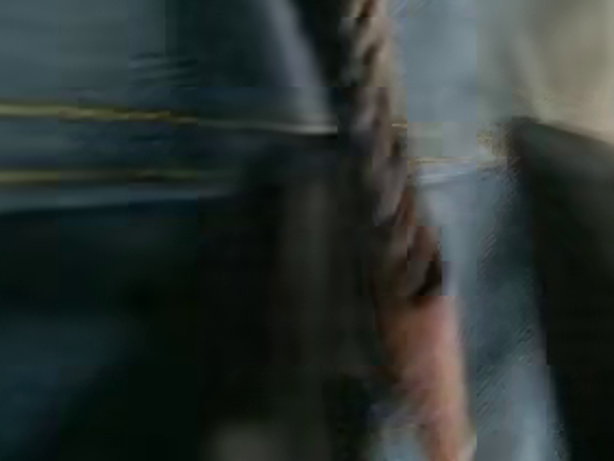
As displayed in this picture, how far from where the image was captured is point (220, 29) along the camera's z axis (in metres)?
0.097

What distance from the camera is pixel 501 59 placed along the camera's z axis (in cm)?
19.7

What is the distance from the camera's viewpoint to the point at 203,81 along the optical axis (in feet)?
0.313

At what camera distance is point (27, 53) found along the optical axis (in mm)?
84

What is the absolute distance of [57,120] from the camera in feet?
0.284

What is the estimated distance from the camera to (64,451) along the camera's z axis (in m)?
0.074

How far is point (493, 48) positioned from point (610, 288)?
13.4 centimetres

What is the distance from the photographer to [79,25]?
0.289 feet

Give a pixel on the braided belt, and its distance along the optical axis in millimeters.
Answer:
[351,83], 87 millimeters

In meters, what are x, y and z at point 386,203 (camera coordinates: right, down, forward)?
(0.008, -0.003, 0.087)

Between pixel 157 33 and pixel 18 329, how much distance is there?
35mm

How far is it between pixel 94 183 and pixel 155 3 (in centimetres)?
2.2

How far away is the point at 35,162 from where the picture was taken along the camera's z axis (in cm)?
8.5

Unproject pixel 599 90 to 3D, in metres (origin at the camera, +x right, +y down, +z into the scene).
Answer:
(0.085, -0.041, 0.242)
